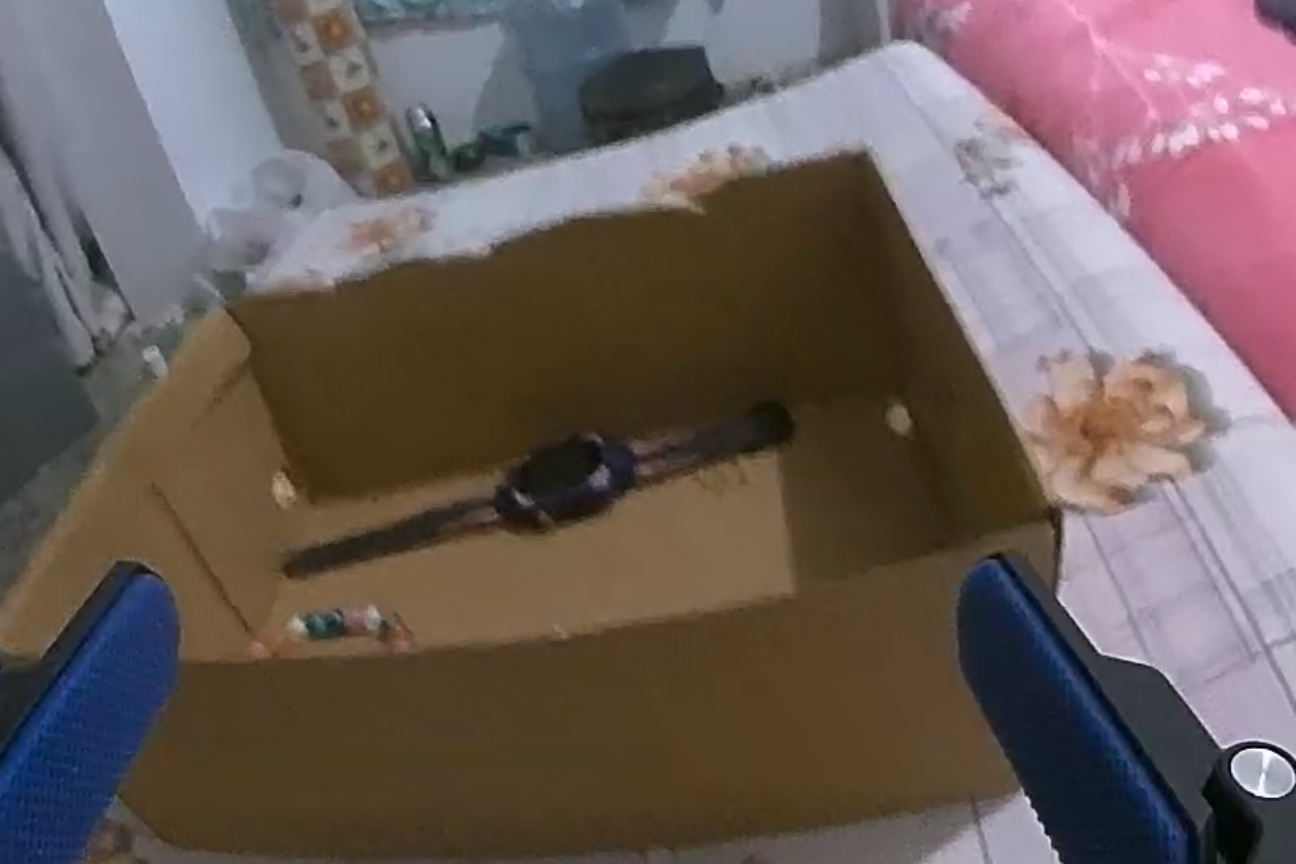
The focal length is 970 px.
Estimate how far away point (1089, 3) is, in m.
0.63
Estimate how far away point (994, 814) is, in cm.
22.1
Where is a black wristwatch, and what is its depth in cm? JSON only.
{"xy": [566, 482], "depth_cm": 39.3}
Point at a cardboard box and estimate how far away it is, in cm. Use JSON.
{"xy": [734, 653], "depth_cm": 18.9}
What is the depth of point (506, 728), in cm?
21.0
